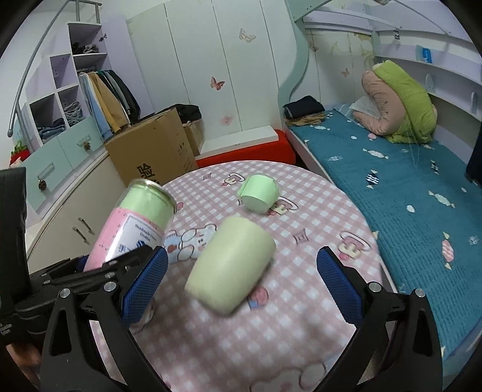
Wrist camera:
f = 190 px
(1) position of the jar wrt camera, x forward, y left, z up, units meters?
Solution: [0.151, 0.098, -0.025]
